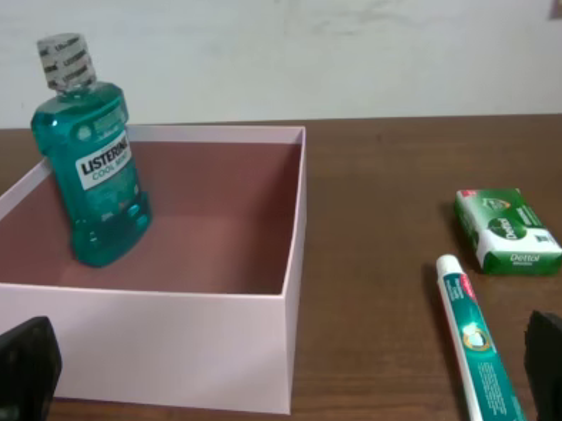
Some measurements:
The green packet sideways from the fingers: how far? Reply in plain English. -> Should be 6.8in right.
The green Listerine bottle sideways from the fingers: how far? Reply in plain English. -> Should be 5.5in left.
